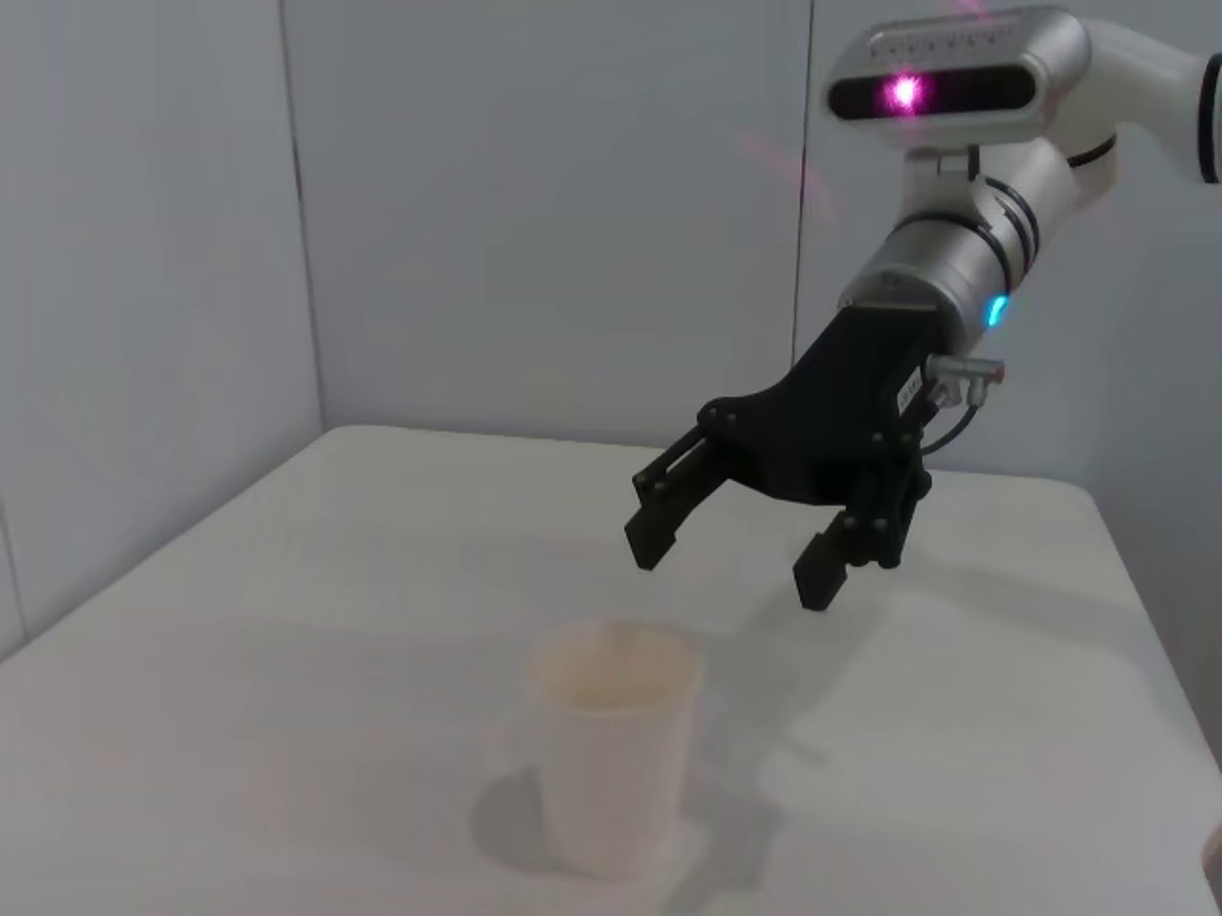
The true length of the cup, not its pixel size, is 100 mm.
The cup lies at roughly 429 mm from the camera.
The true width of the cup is 58 mm.
